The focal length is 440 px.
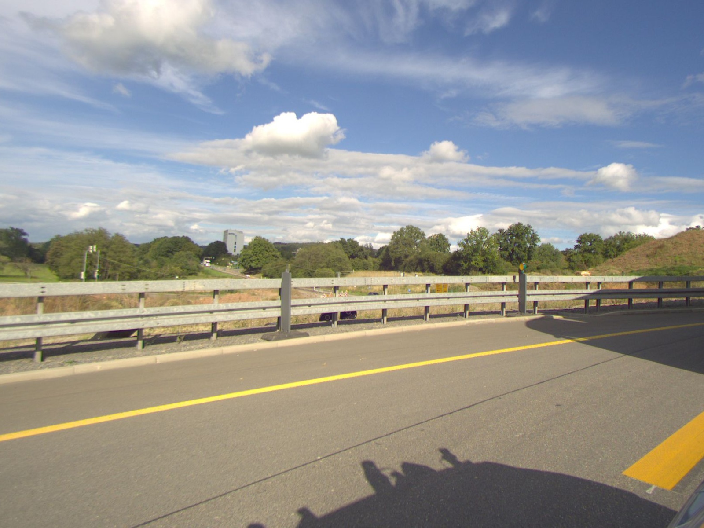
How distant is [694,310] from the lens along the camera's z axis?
13.7 meters

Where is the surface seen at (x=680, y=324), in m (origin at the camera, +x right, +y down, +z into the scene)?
(8.07, 1.43, 10.36)

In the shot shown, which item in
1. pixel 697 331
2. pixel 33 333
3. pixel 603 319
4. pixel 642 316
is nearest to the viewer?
pixel 33 333

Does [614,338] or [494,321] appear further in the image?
[494,321]

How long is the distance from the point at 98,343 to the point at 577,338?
28.8ft

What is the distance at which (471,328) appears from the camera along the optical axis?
9.88m

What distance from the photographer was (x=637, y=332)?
9169 mm

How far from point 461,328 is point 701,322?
6.60m

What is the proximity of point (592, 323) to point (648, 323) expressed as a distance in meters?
1.46

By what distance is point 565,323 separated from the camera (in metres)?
10.8

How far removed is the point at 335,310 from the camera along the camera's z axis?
362 inches

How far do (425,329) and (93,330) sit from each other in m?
6.22

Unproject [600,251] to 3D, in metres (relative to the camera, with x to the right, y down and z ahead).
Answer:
(9.90, -0.47, 16.93)

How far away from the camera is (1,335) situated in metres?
5.87

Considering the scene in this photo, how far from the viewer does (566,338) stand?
846cm

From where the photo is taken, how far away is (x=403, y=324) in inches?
403

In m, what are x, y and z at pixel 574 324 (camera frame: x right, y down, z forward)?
(5.44, 1.42, 10.42)

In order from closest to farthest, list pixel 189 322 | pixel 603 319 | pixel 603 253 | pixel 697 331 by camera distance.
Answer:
pixel 189 322, pixel 697 331, pixel 603 319, pixel 603 253

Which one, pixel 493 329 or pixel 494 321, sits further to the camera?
pixel 494 321

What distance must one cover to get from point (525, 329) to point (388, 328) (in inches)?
123

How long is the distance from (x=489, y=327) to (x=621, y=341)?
8.79 feet

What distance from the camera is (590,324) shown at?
1040 cm

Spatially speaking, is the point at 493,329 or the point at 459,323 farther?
the point at 459,323
